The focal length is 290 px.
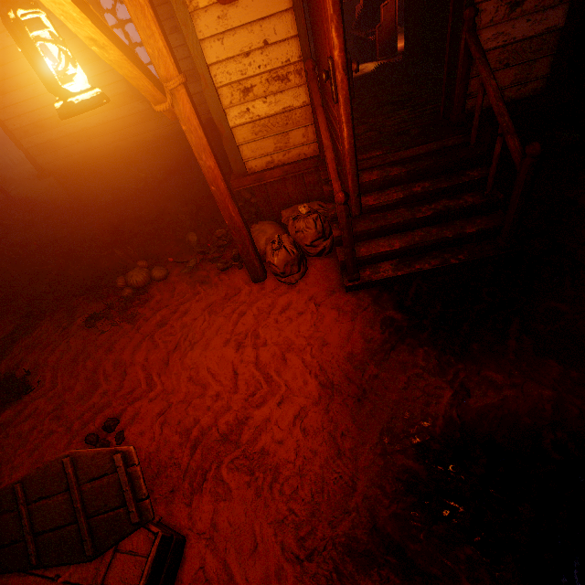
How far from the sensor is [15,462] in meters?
2.88

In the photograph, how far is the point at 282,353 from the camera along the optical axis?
3.04 meters

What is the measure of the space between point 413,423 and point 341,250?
1.96m

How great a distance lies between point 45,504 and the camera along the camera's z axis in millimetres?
2090

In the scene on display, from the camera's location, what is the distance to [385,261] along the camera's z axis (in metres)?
3.41

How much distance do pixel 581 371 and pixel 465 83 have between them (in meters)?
3.11

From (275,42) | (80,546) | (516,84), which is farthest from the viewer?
(516,84)

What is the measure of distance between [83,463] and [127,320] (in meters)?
2.19

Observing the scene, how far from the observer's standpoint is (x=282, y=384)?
9.00 ft

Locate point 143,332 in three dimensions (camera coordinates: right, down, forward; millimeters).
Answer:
(-1940, 516, 3797)

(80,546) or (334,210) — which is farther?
(334,210)

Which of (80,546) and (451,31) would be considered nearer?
(80,546)

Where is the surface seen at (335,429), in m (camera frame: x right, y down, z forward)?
(0.35, 1.11, 2.37)

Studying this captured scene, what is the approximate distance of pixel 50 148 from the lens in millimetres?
7414

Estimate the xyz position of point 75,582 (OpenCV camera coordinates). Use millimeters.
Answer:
(-1535, 2052, 2068)

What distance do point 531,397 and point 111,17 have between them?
1866 centimetres

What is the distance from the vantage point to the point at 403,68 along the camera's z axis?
6191 mm

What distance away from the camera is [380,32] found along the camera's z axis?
22.7 ft

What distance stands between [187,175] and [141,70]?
5985mm

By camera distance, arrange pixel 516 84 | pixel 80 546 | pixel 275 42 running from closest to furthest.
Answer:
pixel 80 546 < pixel 275 42 < pixel 516 84

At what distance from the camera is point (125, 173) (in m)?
8.02

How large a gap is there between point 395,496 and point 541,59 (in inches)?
186

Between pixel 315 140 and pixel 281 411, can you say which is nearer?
pixel 281 411
